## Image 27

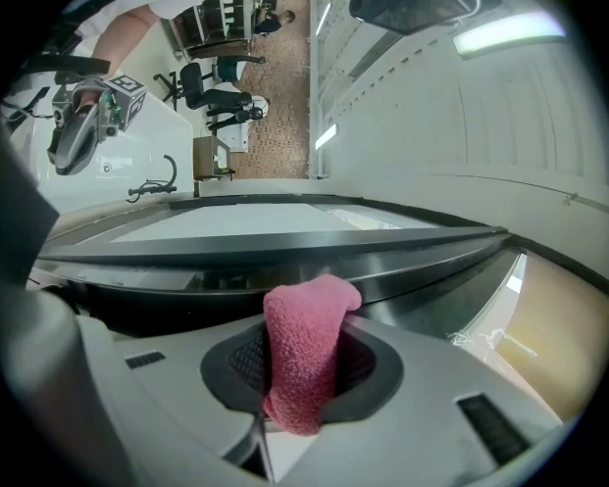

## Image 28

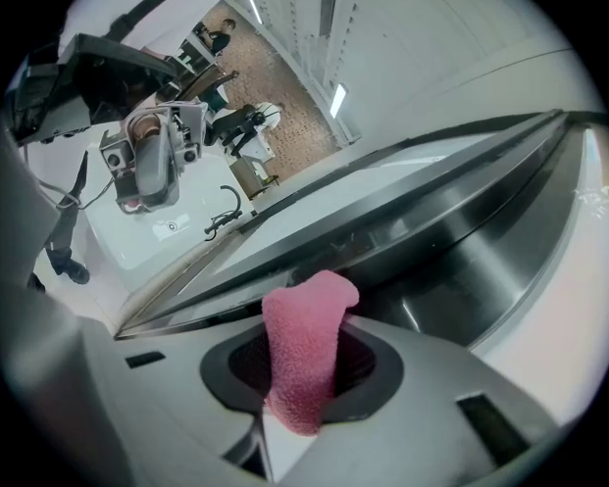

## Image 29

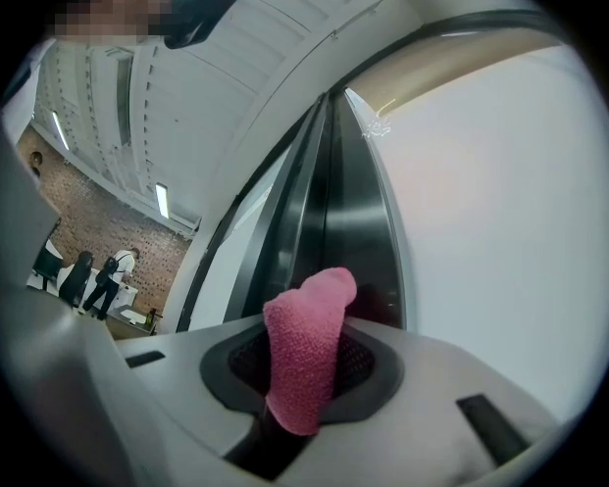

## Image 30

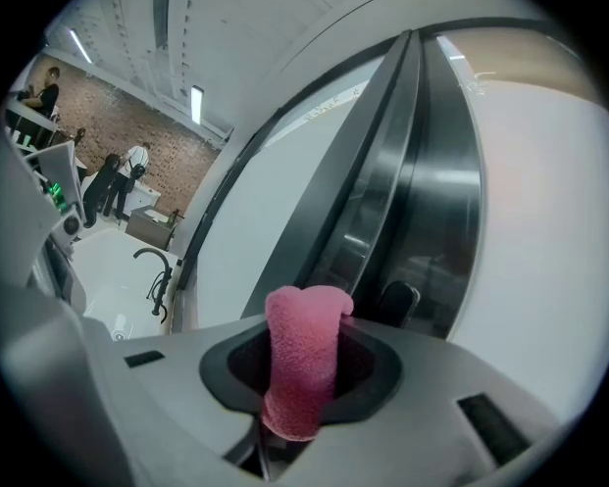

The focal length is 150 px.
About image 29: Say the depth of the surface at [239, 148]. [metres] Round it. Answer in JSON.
{"answer_m": 1.3}
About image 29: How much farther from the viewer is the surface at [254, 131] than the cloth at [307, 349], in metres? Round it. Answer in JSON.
{"answer_m": 1.1}
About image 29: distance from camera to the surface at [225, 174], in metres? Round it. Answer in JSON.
{"answer_m": 1.6}
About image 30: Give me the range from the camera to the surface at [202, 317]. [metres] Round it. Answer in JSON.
{"answer_m": 0.6}
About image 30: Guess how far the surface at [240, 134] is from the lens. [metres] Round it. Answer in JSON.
{"answer_m": 2.0}
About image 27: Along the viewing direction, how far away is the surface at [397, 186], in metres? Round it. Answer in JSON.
{"answer_m": 1.3}
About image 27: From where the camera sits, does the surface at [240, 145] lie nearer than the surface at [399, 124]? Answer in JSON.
{"answer": false}
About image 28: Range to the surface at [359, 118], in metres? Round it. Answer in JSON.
{"answer_m": 2.2}
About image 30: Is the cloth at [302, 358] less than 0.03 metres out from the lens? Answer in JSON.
{"answer": false}
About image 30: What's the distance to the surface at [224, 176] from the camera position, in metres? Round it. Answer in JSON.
{"answer_m": 2.1}
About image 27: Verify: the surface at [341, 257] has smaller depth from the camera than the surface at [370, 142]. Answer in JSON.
{"answer": true}
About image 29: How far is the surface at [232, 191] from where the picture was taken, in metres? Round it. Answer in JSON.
{"answer_m": 1.8}
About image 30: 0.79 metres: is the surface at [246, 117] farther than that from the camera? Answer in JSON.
{"answer": true}
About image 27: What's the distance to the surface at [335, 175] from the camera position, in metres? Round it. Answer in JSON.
{"answer_m": 2.8}
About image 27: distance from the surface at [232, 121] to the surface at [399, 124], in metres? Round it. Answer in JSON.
{"answer_m": 2.8}
